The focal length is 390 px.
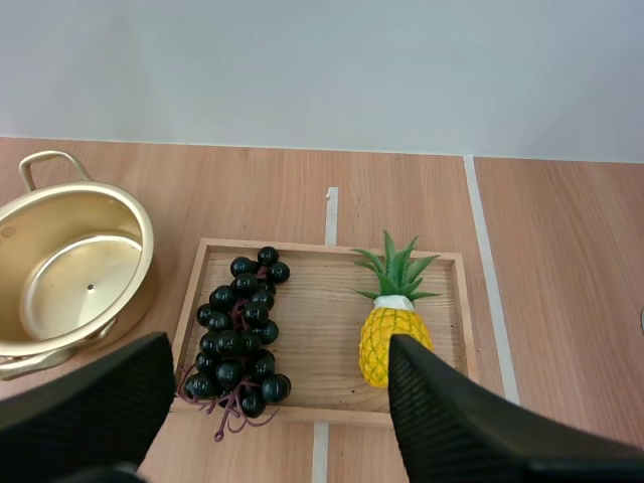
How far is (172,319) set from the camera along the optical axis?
370 mm

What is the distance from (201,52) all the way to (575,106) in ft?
1.26

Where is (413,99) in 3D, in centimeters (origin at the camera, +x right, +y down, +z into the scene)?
(9.1, -15.3, 40.7)

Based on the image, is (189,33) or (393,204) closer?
(189,33)

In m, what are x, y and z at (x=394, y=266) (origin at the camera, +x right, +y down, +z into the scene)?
(0.057, 0.017, 0.324)

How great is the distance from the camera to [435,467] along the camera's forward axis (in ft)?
0.26

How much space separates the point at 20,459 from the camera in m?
0.06

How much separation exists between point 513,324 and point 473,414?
339mm

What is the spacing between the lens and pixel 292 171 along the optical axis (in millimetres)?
462

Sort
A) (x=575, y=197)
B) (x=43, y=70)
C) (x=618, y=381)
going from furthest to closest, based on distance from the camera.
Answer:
(x=575, y=197) → (x=43, y=70) → (x=618, y=381)

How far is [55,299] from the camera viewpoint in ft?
1.22

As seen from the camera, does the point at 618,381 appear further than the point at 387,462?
Yes

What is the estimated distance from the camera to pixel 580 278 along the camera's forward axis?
392 millimetres

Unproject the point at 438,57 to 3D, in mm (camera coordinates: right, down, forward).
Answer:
(105, -176, 364)

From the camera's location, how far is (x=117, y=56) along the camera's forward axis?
377 mm

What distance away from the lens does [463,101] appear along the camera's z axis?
0.41 metres

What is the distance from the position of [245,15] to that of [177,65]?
93mm

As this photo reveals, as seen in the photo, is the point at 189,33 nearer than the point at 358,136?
Yes

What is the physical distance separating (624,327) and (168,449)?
423 millimetres

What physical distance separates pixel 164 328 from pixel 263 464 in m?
0.15

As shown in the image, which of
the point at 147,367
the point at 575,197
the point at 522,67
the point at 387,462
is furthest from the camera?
the point at 575,197

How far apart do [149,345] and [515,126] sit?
1.473ft

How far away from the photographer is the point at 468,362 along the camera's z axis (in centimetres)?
32.8
